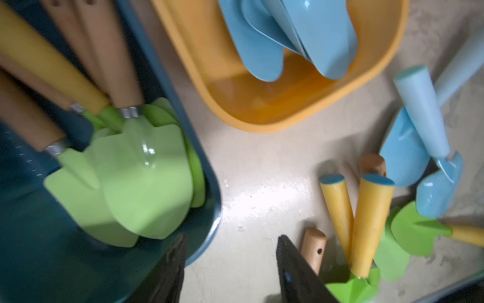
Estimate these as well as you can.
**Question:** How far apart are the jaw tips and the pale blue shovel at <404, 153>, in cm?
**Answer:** 23.9 cm

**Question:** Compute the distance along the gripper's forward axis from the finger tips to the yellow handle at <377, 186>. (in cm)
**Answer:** 6.6 cm

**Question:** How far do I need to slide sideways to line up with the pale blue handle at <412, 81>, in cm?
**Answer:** 17.8 cm to the right

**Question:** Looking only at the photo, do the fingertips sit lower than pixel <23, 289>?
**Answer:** no

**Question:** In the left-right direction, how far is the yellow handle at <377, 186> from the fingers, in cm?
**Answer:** 13.5 cm to the right

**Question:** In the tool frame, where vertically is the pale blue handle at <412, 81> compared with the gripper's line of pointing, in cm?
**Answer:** 6.7 cm up

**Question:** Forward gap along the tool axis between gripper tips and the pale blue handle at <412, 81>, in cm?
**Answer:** 11.7 cm

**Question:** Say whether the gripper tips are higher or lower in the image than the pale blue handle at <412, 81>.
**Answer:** lower

